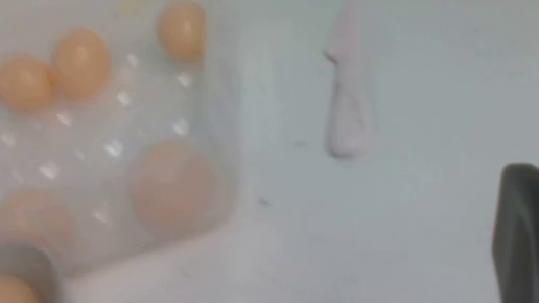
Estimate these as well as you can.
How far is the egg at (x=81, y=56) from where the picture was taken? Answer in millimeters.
490
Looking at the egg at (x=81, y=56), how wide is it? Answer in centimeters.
4
